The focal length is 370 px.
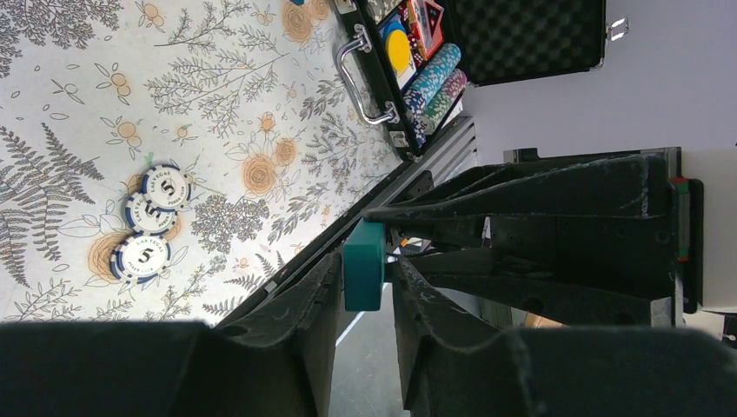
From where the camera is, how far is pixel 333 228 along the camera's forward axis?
490 mm

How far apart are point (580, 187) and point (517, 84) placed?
2.111 feet

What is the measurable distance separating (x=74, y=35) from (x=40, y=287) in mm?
175

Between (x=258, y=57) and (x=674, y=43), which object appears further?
(x=674, y=43)

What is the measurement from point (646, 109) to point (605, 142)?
0.08 meters

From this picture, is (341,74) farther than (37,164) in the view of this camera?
Yes

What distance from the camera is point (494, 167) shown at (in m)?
0.21

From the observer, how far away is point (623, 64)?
0.59 meters

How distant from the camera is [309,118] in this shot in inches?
17.03

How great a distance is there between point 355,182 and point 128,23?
0.990ft

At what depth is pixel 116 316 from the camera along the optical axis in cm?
29.6

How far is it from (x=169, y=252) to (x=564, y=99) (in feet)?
2.22

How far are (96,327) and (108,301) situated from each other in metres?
0.32

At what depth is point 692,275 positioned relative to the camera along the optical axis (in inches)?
5.27

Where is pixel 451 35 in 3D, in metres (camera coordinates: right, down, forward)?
(0.130, -0.285, 0.596)

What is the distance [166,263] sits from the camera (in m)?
0.32

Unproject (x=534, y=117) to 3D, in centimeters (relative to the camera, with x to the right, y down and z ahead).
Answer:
(31.8, -18.4, 72.3)

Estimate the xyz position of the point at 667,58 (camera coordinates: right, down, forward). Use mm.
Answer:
(450, -233, 560)

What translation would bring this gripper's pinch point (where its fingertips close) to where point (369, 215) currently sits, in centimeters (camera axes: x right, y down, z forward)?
(0.2, -1.7, 3.5)

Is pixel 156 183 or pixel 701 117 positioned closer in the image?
pixel 156 183

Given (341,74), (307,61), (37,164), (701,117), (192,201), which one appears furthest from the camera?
(701,117)

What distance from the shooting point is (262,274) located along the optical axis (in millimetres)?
408

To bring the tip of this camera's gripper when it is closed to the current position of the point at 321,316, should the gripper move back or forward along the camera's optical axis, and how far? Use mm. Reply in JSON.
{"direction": "back", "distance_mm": 56}

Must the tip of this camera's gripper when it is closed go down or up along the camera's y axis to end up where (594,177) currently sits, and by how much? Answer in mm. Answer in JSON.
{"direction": "up", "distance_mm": 32}

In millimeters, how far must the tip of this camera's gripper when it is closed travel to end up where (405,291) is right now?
50

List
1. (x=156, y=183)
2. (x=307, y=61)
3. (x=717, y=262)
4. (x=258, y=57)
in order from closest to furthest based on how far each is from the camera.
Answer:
(x=717, y=262), (x=156, y=183), (x=258, y=57), (x=307, y=61)

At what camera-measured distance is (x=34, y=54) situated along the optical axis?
0.786 ft
